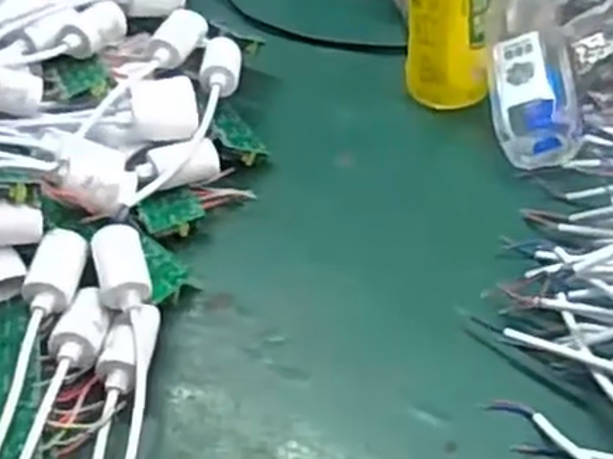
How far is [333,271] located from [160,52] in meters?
0.218

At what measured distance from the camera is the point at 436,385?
1.657ft

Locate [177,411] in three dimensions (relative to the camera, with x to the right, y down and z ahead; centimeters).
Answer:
(-7.0, 10.0, 51.9)

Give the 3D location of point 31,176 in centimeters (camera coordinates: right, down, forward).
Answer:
(-16.4, -3.2, 56.7)

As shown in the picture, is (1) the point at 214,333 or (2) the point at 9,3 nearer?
(1) the point at 214,333

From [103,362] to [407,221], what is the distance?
0.210 meters

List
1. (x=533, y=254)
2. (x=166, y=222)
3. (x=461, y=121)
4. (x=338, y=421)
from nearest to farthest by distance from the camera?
(x=338, y=421) < (x=533, y=254) < (x=166, y=222) < (x=461, y=121)

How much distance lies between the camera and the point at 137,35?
0.711 metres

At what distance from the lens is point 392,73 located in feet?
2.405

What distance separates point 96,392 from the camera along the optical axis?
0.523 meters

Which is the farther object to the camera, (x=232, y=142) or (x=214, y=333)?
(x=232, y=142)

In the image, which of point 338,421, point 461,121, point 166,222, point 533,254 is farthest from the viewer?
point 461,121

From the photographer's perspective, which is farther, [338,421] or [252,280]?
[252,280]

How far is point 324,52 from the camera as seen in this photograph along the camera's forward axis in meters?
0.766

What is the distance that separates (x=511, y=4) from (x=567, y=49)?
0.066m

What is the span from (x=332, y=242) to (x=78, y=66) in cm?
23.4

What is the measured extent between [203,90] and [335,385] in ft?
0.848

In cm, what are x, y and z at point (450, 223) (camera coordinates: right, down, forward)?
(9.3, -0.4, 59.6)

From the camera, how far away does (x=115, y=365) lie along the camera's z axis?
52.5cm

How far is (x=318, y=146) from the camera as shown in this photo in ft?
2.215

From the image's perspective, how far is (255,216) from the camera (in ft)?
2.068

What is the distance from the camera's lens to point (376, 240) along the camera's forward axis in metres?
0.597

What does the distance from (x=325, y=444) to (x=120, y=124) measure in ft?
0.855
